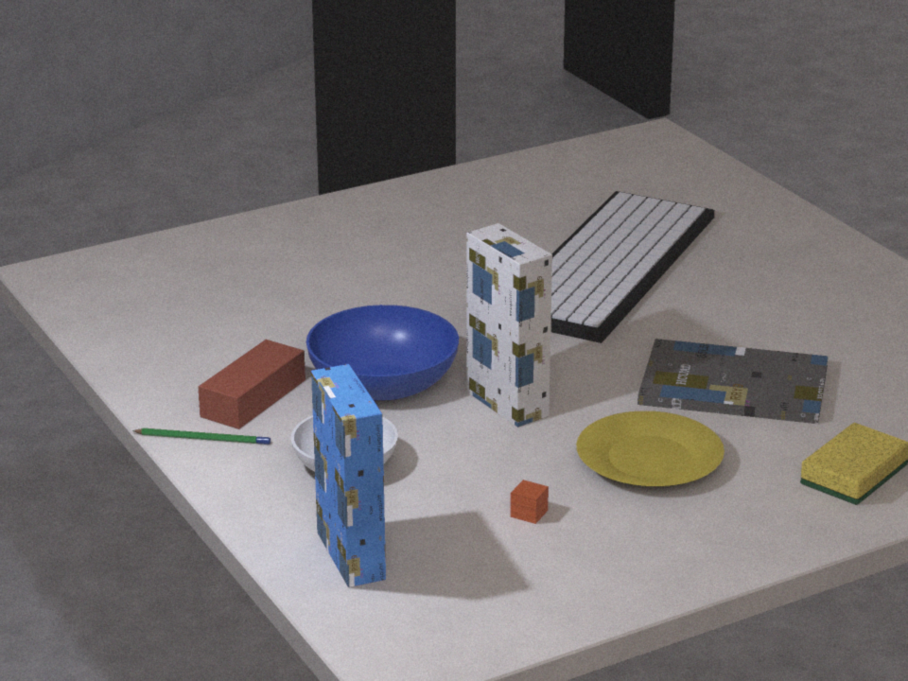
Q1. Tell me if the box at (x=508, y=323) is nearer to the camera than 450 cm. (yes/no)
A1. yes

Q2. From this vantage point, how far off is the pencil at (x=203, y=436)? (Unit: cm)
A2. around 222 cm

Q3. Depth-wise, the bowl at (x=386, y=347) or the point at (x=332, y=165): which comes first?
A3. the bowl at (x=386, y=347)

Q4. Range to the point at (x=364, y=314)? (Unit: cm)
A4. around 237 cm

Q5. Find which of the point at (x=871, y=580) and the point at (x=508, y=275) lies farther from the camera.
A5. the point at (x=871, y=580)

